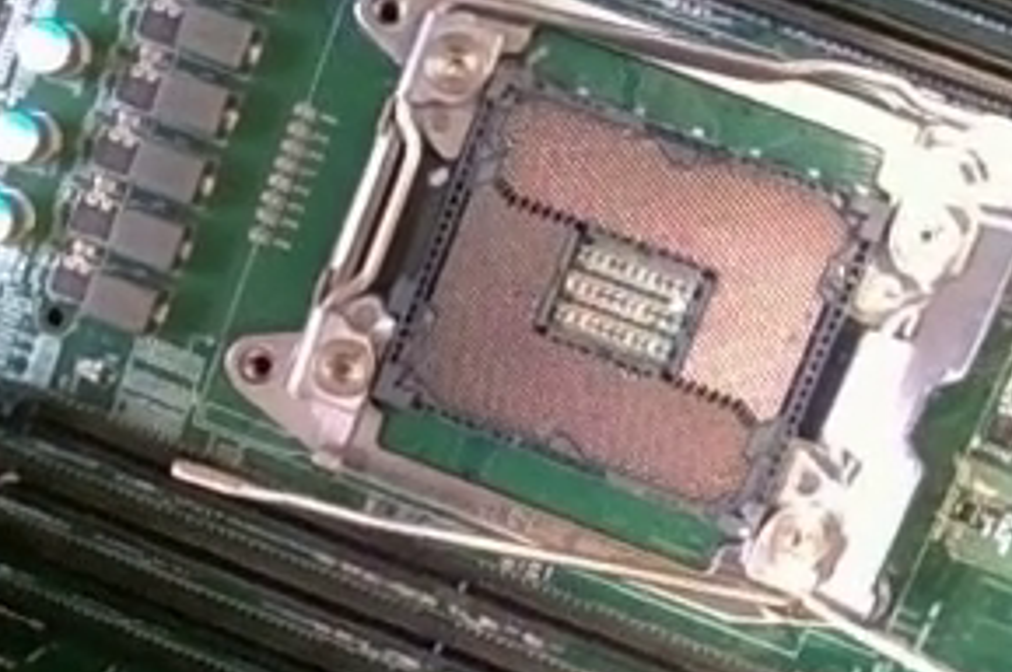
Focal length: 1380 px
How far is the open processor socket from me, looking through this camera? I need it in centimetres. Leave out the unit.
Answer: 20
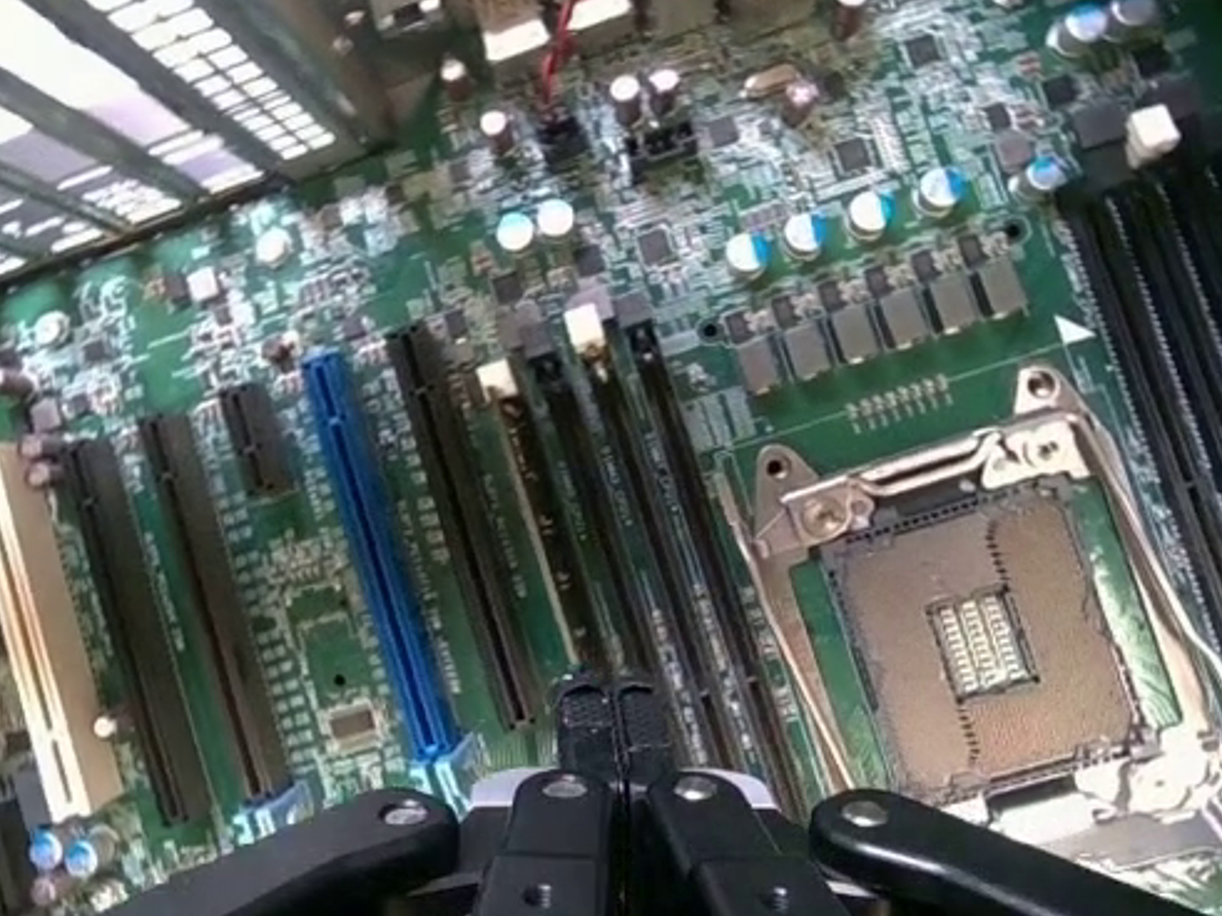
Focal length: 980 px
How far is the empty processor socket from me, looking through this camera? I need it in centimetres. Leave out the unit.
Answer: 20
